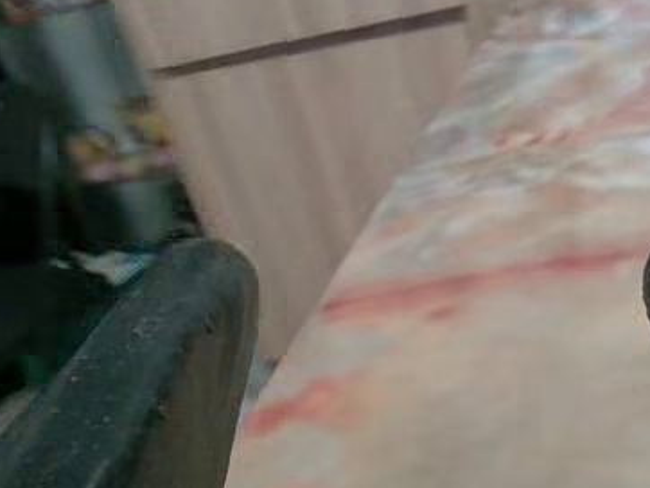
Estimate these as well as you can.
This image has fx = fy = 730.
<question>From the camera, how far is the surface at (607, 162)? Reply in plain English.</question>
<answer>The camera sees the surface at (607, 162) at a depth of 37.7 cm.</answer>
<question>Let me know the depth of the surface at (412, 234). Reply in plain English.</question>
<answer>The surface at (412, 234) appears at a camera distance of 36.8 cm.</answer>
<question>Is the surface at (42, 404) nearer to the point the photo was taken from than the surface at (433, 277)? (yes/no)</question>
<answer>yes</answer>
